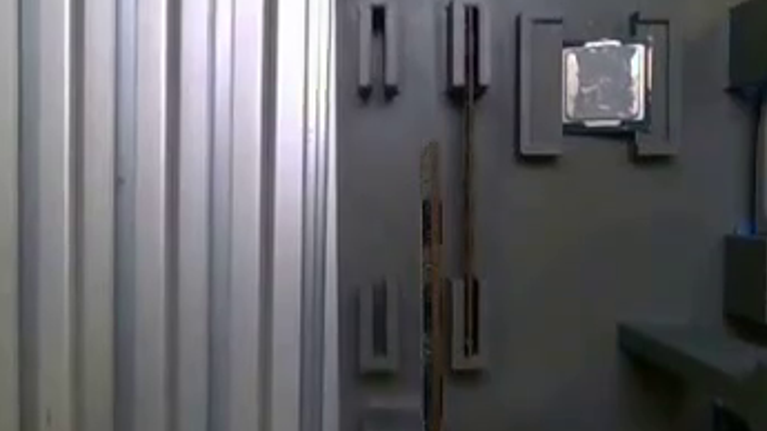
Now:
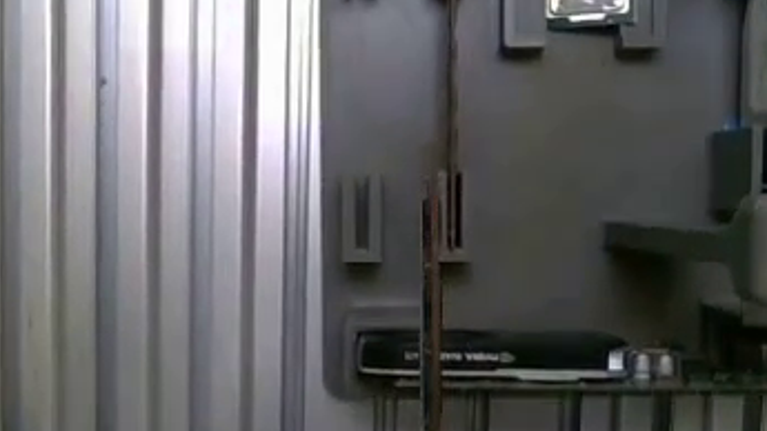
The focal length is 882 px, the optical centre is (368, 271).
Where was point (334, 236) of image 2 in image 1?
[352, 342]
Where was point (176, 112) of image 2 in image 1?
[194, 211]
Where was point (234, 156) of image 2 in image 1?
[251, 255]
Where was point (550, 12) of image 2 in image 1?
[566, 117]
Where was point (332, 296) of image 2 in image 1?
[349, 396]
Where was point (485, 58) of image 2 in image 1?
[502, 162]
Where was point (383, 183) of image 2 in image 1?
[400, 290]
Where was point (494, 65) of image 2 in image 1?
[510, 168]
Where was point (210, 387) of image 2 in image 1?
out of view
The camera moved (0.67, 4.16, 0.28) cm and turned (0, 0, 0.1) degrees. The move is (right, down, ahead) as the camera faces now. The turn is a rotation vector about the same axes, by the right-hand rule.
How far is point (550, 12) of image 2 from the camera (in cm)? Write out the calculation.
In image 1: (566, 117)
Lens distortion: small
Without the rotation = (566, 117) rotated by (0, 0, -0.1) degrees = (566, 117)
Disparity in y = 117 - 12 = 105 px
Pixels from centre = 117 - 271 = -154 px
Depth = (focal length * move down - pixels from centre * move ahead) / disparity = (882 * 4.16 - (-154) * 0.28) / 105 = (3669.12 - (-43.12)) / 105 = 3712.24 / 105 = 35.4 cm
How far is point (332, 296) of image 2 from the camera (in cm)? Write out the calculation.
In image 1: (349, 396)
Lens distortion: small
Without the rotation = (349, 396) rotated by (0, 0, -0.1) degrees = (349, 396)
Disparity in y = 396 - 296 = 100 px
Pixels from centre = 396 - 271 = 125 px
Depth = (focal length * move down - pixels from centre * move ahead) / disparity = (882 * 4.16 - 125 * 0.28) / 100 = (3669.12 - 35) / 100 = 3634.12 / 100 = 36.3 cm
